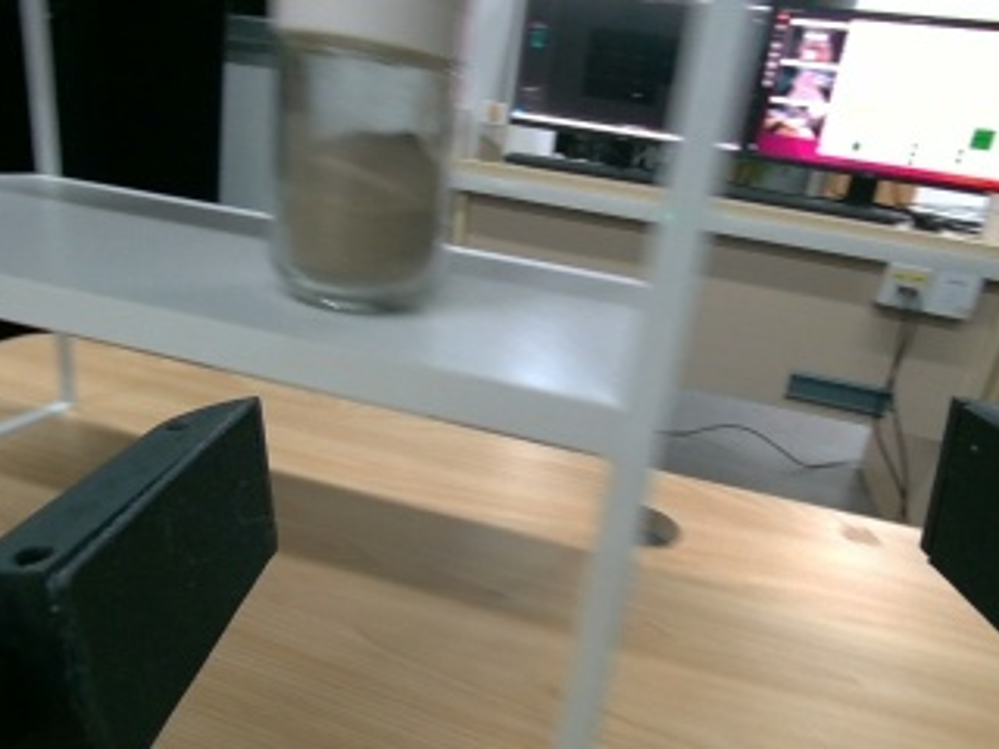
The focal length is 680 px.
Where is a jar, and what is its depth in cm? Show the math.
Pixel: (363, 160)
Edge pixels: (276, 156), (447, 156)
Size in pixels = 447 - 276 = 171 px
Physical size ≈ 5.4 cm
Distance = focal length × physical size / size in pixels = 680 × 5.4 / 171 = 21.5 cm
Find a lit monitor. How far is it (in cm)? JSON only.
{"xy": [897, 95], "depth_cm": 148.7}
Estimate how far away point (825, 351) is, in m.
1.379
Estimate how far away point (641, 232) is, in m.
1.408
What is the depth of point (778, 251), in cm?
134.7
